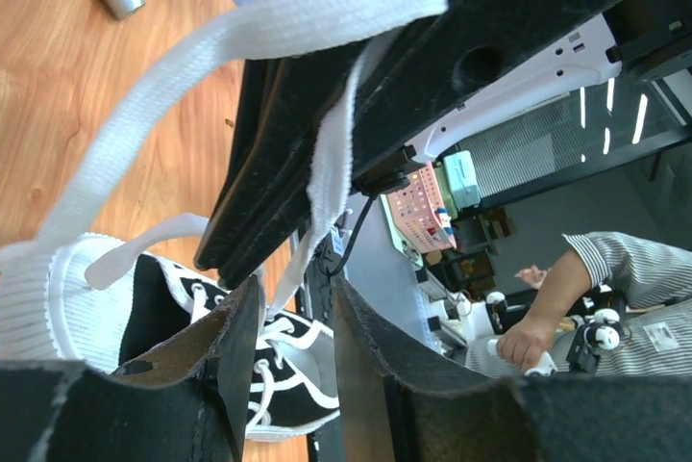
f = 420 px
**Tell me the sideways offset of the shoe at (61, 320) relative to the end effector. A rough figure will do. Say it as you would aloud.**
ten centimetres left

